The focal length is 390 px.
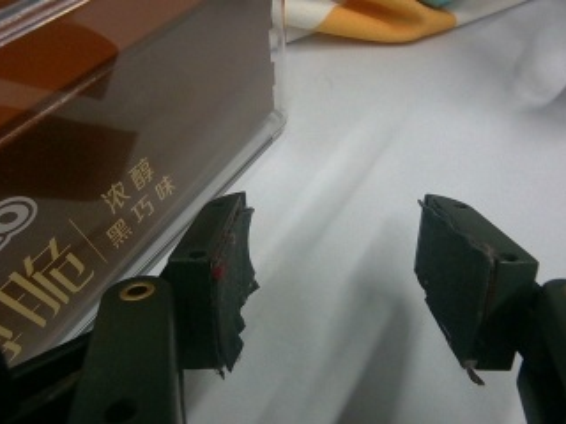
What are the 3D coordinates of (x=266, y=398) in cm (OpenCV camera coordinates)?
(-0.4, 4.9, 10.1)

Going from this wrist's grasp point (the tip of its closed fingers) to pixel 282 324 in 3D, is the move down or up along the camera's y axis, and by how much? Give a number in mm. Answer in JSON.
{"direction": "down", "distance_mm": 25}

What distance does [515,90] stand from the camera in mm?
166

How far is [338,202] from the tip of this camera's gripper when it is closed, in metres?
0.03

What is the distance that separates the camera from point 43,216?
8.2 cm

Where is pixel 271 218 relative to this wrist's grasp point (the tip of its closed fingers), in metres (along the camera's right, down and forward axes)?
(-0.018, -0.006, 0.019)

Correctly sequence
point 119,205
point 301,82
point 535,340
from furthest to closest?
point 301,82
point 119,205
point 535,340

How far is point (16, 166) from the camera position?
0.07 metres

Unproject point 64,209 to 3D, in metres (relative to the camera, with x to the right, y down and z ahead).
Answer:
(-0.048, -0.001, 0.086)

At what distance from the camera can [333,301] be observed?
115 millimetres

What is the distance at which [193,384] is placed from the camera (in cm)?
10.3

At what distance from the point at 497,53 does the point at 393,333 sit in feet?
0.49

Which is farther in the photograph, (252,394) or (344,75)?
(344,75)

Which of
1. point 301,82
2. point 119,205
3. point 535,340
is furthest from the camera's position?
point 301,82

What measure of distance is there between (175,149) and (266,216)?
3.9cm

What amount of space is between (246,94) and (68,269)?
7.5cm

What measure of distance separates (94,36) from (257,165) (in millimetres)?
75

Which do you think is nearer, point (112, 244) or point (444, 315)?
point (444, 315)

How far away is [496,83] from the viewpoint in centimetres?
16.9

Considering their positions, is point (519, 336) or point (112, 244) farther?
point (112, 244)

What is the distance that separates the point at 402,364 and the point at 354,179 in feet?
0.21

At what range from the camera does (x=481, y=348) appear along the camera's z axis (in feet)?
0.22

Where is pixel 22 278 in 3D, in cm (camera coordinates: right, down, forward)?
(-5.6, 1.4, 8.4)

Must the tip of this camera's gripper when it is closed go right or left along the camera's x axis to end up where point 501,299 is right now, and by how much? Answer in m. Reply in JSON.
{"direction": "right", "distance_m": 0.023}

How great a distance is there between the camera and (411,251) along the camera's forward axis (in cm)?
12.4

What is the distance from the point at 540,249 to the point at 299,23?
13.5 cm

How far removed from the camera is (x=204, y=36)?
0.333ft
